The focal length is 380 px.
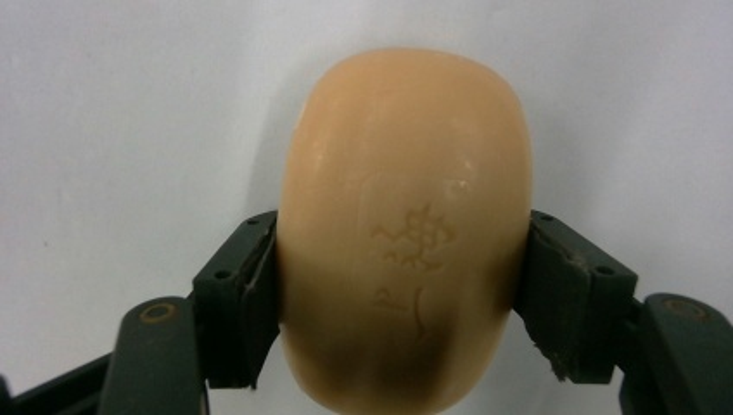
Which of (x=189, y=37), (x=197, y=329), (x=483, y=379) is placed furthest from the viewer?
(x=483, y=379)

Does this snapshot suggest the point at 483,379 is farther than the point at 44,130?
Yes

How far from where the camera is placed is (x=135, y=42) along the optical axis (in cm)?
9.4

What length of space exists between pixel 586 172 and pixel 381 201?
2.81 inches

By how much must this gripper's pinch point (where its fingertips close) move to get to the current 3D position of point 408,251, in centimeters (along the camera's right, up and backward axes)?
(-0.1, -0.1, 3.8)

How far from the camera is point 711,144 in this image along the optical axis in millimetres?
107

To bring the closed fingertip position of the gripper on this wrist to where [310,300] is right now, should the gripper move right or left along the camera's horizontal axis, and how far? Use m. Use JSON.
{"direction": "left", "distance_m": 0.022}

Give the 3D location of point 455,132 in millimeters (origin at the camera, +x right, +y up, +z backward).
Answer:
(17, 15, -73)

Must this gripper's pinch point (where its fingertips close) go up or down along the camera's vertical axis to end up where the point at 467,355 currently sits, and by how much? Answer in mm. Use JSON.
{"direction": "down", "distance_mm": 26}

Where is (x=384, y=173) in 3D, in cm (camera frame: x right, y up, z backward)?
(0.3, 0.7, -7.3)

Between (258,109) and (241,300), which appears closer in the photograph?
(241,300)

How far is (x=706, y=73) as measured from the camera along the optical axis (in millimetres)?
102

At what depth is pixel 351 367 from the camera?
0.272 ft

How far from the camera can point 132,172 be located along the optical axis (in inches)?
4.05

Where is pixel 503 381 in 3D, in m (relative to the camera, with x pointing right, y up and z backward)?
(0.047, -0.059, -0.127)

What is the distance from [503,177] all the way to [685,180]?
0.07 meters

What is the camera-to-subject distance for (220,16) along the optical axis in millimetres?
93

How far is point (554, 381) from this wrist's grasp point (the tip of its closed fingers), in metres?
0.08

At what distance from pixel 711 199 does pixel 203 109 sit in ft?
0.49

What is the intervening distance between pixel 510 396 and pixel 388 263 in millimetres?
88

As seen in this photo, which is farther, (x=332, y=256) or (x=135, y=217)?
(x=135, y=217)

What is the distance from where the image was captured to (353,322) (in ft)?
0.26

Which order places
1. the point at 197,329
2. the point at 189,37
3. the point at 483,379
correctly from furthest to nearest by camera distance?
1. the point at 483,379
2. the point at 189,37
3. the point at 197,329

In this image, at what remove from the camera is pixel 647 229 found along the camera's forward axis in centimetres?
11.4

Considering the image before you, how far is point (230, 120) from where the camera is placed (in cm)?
10.0

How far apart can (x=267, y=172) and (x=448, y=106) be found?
0.06m

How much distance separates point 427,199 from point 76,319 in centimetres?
11.5
